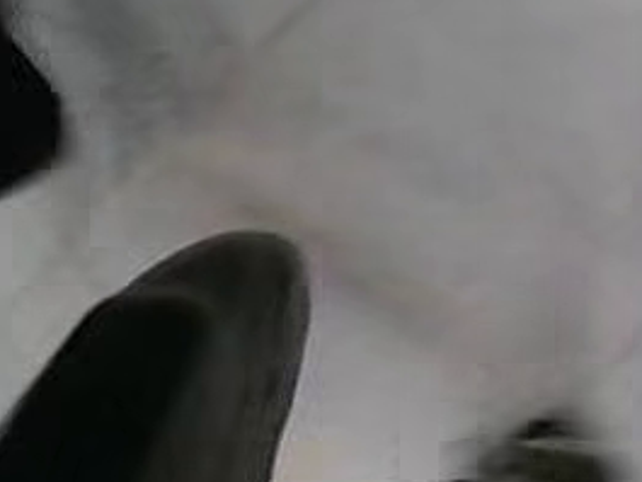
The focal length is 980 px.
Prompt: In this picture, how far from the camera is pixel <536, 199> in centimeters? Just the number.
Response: 63.5

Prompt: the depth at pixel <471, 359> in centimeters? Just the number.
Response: 65.3

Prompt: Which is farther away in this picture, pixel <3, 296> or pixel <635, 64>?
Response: pixel <3, 296>

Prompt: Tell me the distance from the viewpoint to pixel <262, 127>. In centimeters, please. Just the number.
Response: 66.9

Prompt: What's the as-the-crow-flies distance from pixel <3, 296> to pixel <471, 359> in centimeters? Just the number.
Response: 32.6

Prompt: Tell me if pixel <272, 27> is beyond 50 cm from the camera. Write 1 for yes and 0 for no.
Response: 1

